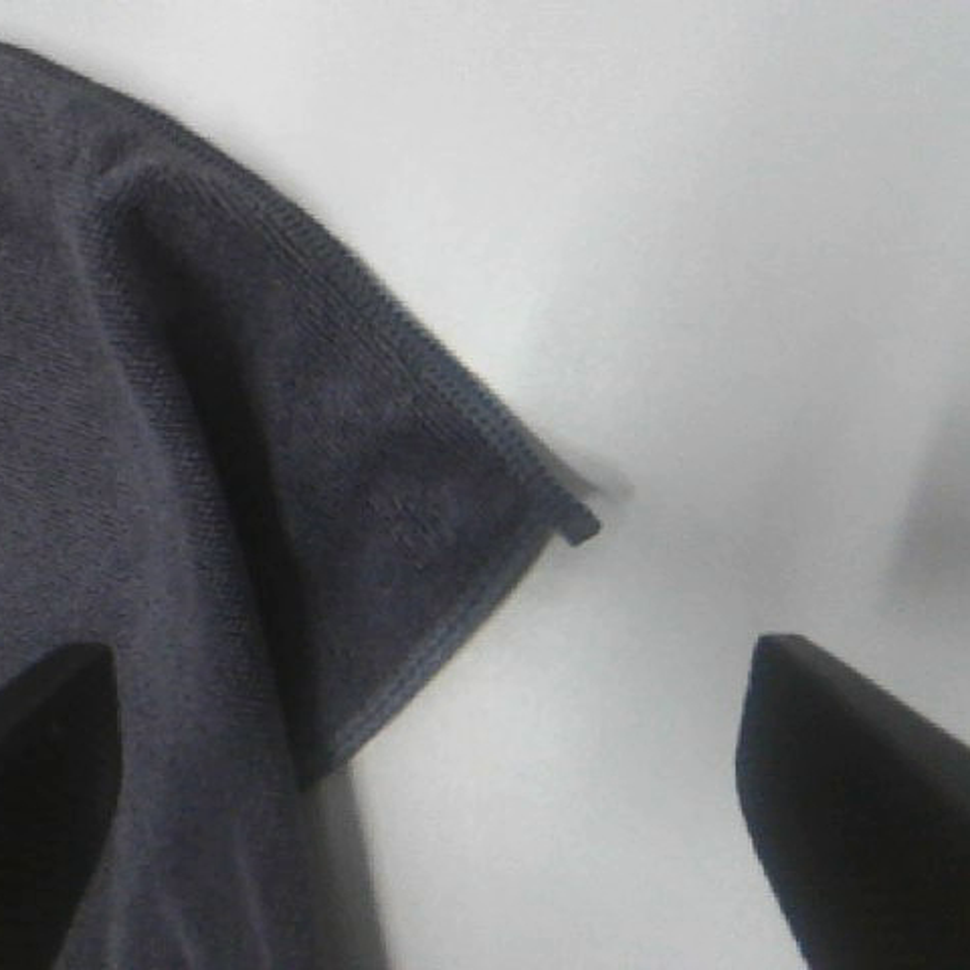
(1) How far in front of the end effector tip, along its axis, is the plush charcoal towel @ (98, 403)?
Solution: 107 mm
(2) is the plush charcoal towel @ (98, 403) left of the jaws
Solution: yes
